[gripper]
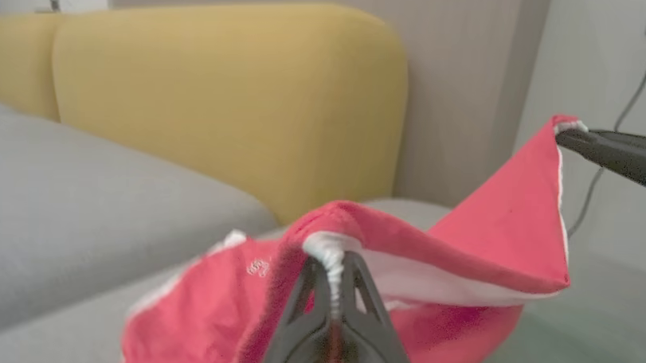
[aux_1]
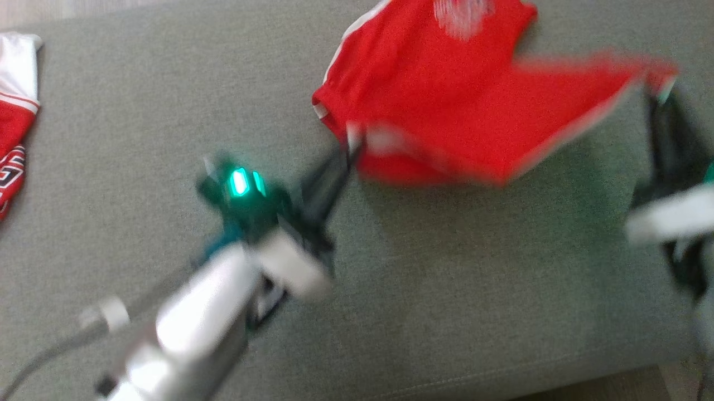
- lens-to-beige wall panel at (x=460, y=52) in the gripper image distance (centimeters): 80.3
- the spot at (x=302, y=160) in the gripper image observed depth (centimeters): 72.1
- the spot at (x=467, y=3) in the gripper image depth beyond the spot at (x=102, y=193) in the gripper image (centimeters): 17.7
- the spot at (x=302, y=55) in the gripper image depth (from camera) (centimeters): 69.3
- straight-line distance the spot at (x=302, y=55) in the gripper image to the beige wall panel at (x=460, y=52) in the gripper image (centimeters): 33.1
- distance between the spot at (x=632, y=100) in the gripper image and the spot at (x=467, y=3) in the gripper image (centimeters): 41.9
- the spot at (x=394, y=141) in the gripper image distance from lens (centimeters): 86.5
